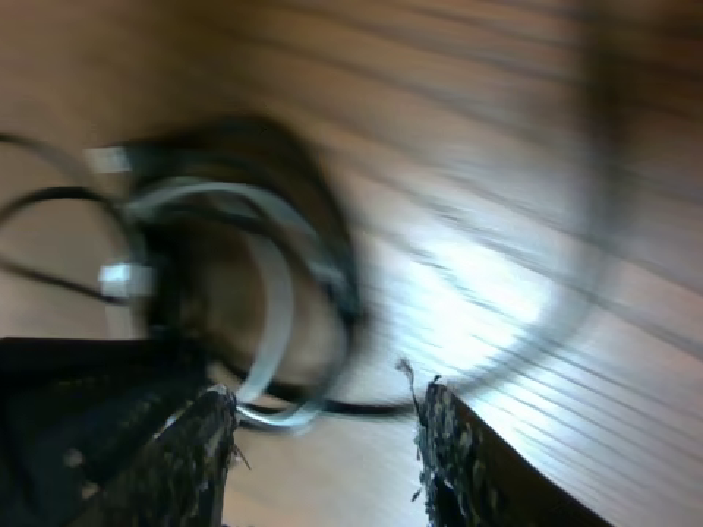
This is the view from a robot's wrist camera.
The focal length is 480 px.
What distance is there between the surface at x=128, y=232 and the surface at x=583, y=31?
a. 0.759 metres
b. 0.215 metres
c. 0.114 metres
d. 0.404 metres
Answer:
b. 0.215 metres
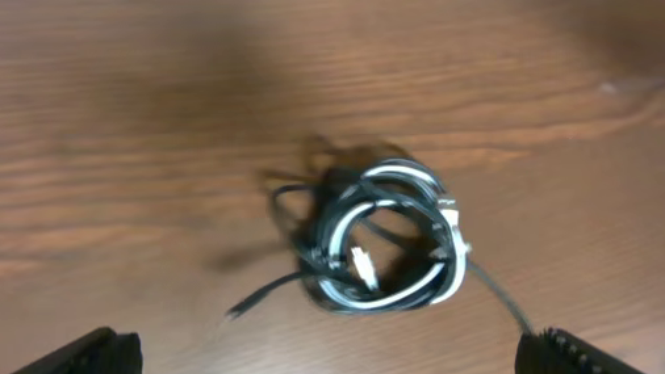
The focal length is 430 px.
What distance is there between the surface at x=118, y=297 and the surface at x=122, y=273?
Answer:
0.015 metres
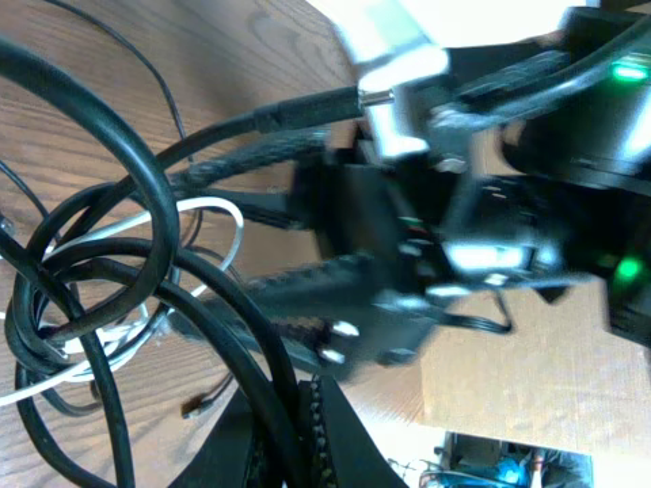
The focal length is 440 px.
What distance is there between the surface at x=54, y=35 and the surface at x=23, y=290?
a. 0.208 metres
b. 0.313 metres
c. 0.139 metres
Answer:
b. 0.313 metres
